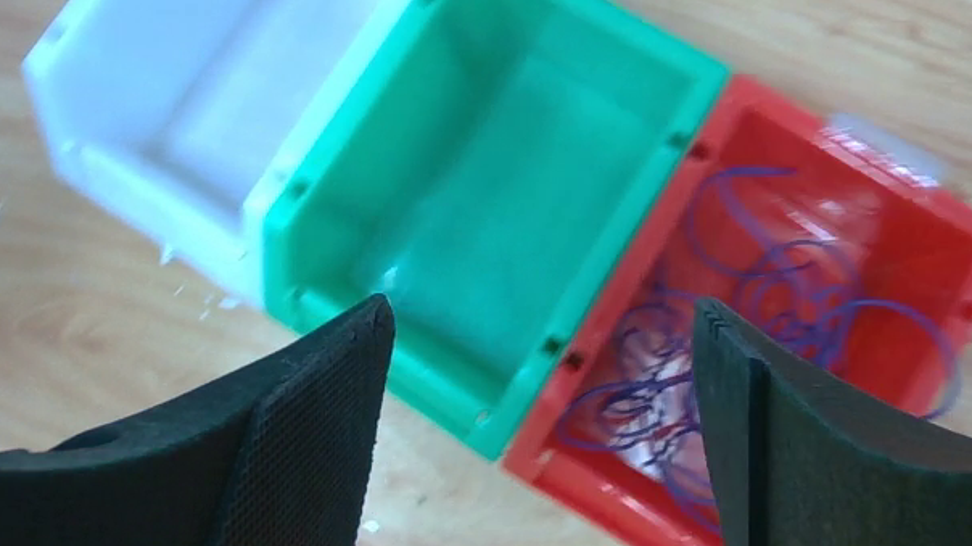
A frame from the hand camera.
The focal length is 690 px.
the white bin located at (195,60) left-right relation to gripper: left
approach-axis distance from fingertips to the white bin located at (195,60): 19.8 cm
